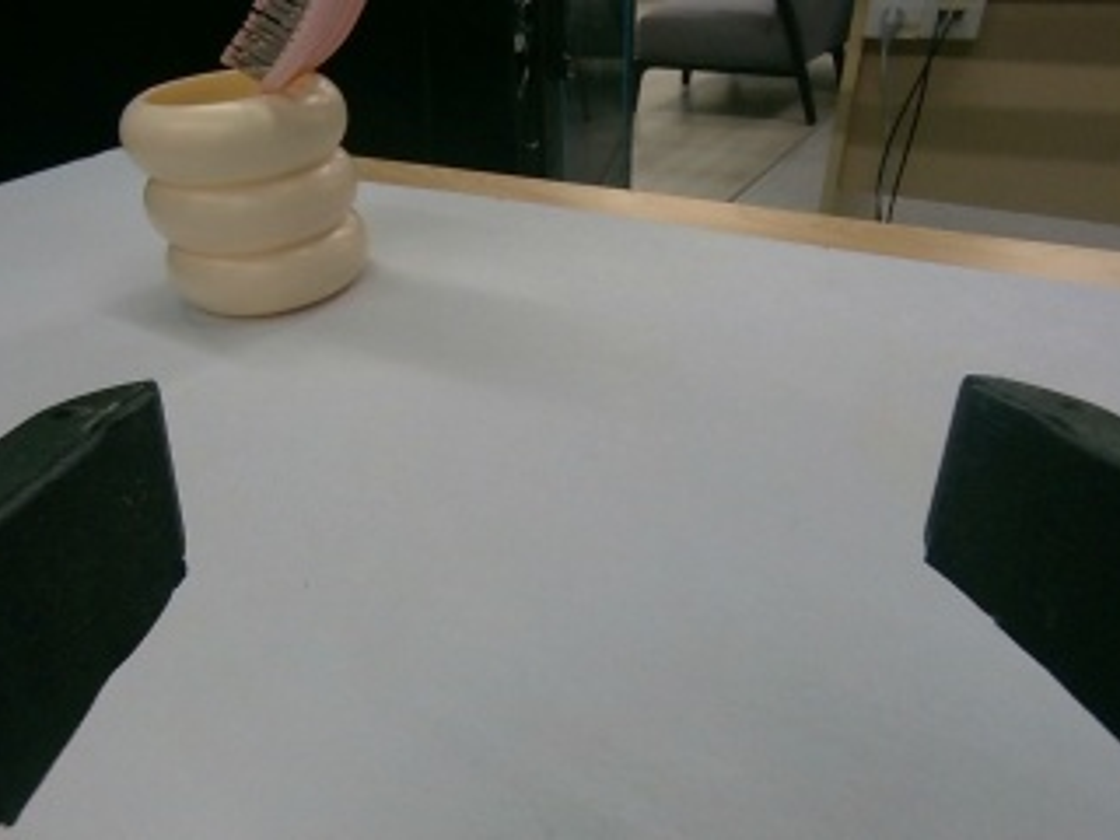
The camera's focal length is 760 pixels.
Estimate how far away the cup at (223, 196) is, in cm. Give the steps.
Actual size ≈ 9.5 cm
Edges: (150, 208), (354, 176)
Apparent size = √((354 - 150)² + (208 - 176)²) = 206 px
Depth = focal length · actual size / apparent size = 760 · 9.5 / 206 = 35.0 cm
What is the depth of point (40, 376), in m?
0.34
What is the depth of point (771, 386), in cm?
29.4
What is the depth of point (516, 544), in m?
0.23
